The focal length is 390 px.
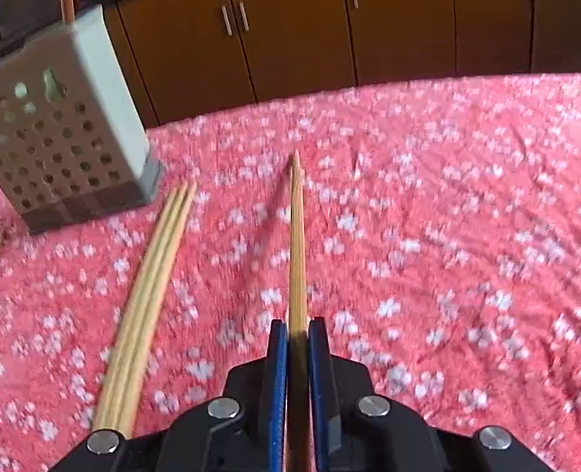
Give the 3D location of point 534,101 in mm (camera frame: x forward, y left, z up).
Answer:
(299, -228, 126)

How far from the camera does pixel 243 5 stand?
3.657ft

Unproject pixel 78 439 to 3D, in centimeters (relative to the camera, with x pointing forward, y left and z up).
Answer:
(15.0, 10.3, -9.8)

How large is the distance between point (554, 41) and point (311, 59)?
3.516 feet

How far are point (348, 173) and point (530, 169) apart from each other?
13.0 centimetres

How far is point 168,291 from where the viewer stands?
210 millimetres

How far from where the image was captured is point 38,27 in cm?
108.6

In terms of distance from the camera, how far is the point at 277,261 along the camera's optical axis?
0.213 m

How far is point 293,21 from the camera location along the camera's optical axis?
117.3 cm

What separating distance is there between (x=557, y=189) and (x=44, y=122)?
34.4cm

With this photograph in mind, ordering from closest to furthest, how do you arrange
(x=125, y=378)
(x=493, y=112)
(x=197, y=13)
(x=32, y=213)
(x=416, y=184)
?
(x=125, y=378)
(x=416, y=184)
(x=32, y=213)
(x=493, y=112)
(x=197, y=13)

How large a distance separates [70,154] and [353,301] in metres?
0.210

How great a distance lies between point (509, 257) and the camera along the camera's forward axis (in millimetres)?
183

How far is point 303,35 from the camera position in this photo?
1.213 m

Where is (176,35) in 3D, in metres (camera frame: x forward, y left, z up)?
(1.152, 0.386, 0.673)

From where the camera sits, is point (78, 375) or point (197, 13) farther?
point (197, 13)

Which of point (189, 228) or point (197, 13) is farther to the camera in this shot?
point (197, 13)

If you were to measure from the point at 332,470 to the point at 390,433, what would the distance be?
0.013 meters

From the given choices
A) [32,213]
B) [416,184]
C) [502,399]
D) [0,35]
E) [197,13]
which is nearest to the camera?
[502,399]

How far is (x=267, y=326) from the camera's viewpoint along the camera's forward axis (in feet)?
0.598

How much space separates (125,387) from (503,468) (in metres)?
0.164

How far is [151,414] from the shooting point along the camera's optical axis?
157mm

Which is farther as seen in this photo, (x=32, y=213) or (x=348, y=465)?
(x=32, y=213)
